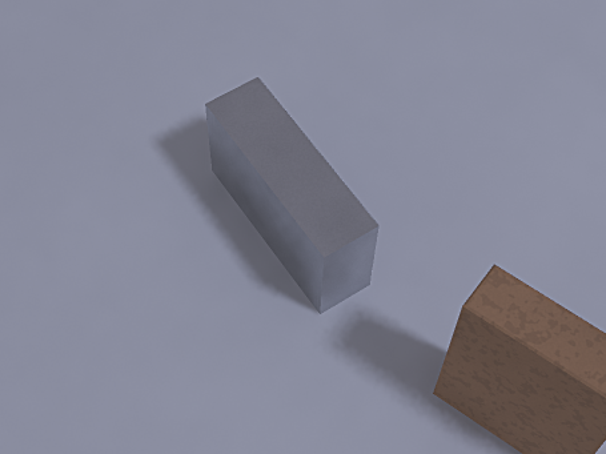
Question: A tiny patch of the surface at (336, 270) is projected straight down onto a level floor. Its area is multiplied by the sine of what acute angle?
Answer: 0 degrees

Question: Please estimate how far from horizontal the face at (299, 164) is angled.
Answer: 0 degrees

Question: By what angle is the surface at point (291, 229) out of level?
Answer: 90 degrees

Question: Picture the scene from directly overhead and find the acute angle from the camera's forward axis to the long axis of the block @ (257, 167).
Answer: 35 degrees

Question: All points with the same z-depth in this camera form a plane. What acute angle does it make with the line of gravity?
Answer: 59 degrees

